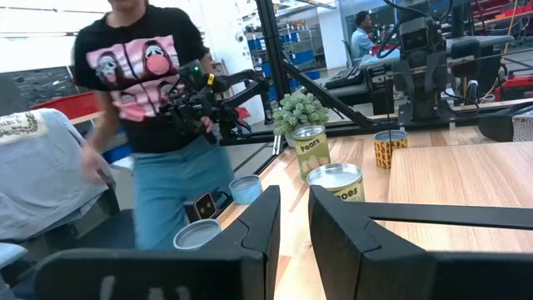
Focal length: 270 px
(1) In this wrist-cam shot, is the green-and-tan can located at 310,137 right of the fingers? Answer yes or no.
Solution: Yes.
(2) How far in front of the end effector tip, along its axis, is the green-and-tan can located at 310,137? Report lengths in cm.
Solution: Roughly 41cm.
(3) Need the left-right offset of the blue-lidded can located at 245,187 wrt the fingertips. Report lengths in cm.
Solution: I'd say 6cm left.
(4) How far should the end effector advance along its axis to be level with the blue-lidded can located at 245,187? Report lengths in cm.
Solution: 38cm.
